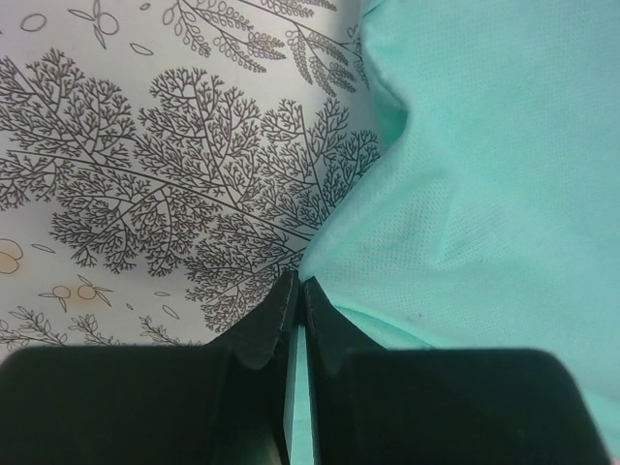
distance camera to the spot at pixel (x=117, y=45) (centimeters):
11
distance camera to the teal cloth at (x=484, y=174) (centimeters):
16
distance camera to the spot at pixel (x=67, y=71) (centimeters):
11
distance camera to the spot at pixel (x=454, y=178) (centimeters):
15
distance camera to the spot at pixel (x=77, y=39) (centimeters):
11
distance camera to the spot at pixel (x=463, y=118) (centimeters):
14
